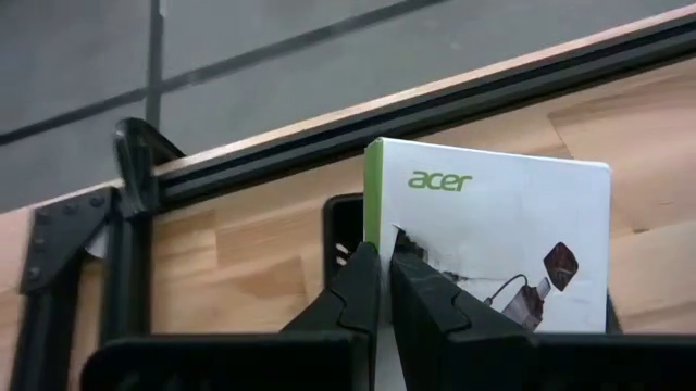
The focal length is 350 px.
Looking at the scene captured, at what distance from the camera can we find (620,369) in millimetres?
36

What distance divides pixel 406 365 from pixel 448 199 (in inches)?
1.94

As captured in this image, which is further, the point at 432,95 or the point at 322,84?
the point at 322,84

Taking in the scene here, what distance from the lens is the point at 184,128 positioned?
5.164 ft

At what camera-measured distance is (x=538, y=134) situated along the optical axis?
28.0 centimetres

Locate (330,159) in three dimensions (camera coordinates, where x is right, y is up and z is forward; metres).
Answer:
(-0.018, 0.034, 0.298)

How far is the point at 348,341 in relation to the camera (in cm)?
3.4

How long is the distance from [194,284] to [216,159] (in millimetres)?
101

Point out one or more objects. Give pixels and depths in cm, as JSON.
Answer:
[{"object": "white packet", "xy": [500, 239], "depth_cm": 11.0}]

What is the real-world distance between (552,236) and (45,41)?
3.005 meters

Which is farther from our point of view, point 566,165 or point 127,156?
point 127,156

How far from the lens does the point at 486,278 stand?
10.8 centimetres

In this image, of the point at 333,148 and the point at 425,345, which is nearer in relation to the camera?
the point at 425,345

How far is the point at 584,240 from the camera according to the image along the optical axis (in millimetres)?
116

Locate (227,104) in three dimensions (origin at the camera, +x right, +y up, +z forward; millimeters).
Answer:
(-563, 434, 1607)

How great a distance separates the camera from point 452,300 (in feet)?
0.227

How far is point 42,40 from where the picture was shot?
2.173 m

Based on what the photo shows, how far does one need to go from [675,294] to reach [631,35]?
8.12 inches
